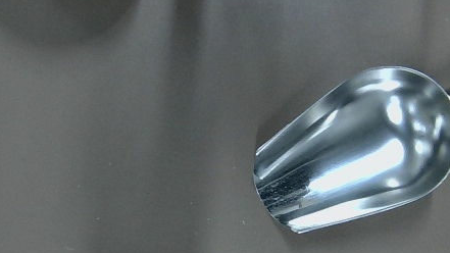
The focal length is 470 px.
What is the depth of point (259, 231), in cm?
36.7
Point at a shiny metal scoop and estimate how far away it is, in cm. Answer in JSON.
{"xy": [377, 145], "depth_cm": 34.5}
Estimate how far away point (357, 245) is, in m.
0.363
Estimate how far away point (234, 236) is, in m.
0.368
